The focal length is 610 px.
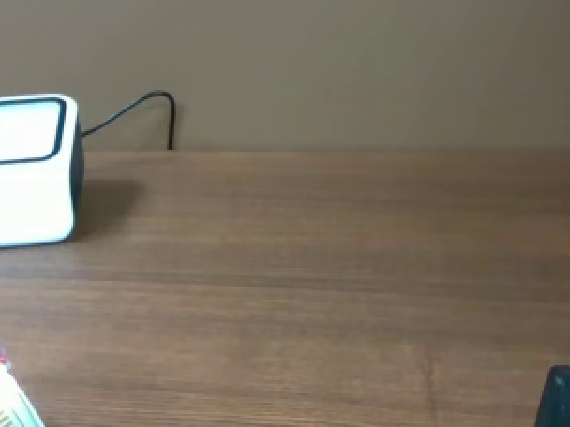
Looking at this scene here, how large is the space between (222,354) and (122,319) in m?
0.08

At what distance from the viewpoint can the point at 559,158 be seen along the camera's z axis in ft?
2.01

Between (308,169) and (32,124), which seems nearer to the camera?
(32,124)

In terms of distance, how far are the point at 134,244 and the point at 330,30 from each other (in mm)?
276

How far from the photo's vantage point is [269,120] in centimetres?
62.8

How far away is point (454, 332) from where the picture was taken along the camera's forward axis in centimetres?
39.0

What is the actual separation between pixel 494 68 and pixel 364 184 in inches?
6.84

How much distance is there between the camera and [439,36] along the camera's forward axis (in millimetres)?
579

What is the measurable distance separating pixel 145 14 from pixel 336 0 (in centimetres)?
18.5

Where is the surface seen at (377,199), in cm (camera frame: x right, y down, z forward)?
(8.0, -1.3, 54.1)

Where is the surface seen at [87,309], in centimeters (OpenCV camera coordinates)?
(-13.4, 6.5, 40.8)

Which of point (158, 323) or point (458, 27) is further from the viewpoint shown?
point (458, 27)

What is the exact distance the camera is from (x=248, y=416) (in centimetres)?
33.1

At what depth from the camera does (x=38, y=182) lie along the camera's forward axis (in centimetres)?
45.4

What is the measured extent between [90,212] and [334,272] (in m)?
0.22

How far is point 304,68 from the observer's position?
0.60 metres

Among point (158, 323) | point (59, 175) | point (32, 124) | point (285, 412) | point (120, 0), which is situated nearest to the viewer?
point (285, 412)

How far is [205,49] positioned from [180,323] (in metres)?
0.30

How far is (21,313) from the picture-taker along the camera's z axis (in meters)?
0.40

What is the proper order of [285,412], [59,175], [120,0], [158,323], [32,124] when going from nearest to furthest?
[285,412] < [158,323] < [59,175] < [32,124] < [120,0]

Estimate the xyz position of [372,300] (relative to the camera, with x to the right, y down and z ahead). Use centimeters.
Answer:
(5.8, 5.8, 41.8)

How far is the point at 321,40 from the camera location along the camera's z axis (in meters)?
0.58

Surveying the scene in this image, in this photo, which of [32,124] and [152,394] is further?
[32,124]
